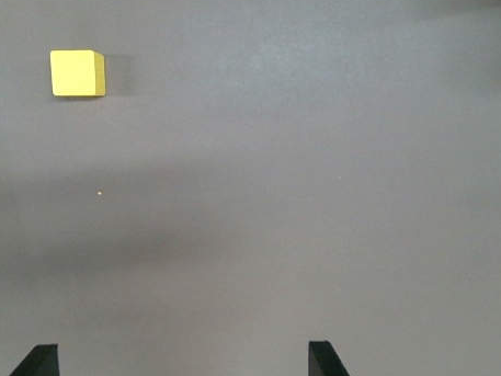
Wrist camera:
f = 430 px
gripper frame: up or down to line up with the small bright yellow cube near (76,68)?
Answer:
up
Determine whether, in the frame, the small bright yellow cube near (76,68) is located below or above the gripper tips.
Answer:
above
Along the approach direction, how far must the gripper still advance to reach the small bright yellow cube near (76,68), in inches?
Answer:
13.0 in
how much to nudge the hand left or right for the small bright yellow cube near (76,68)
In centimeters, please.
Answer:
left 13.8 cm
